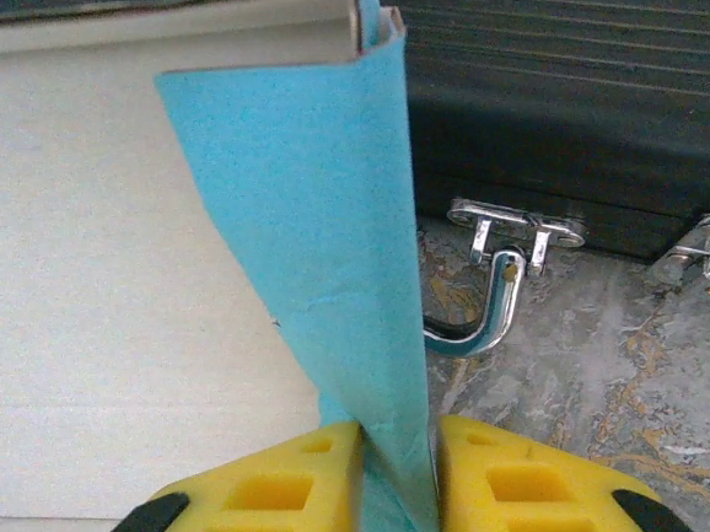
### Does the direction the gripper faces take it within 3 cm of the chrome latch @ (516, 227)? True or false?
false

### How much does the wrist need to advance for the fingertips to be even with the chrome latch @ (516, 227)?
4.5 cm

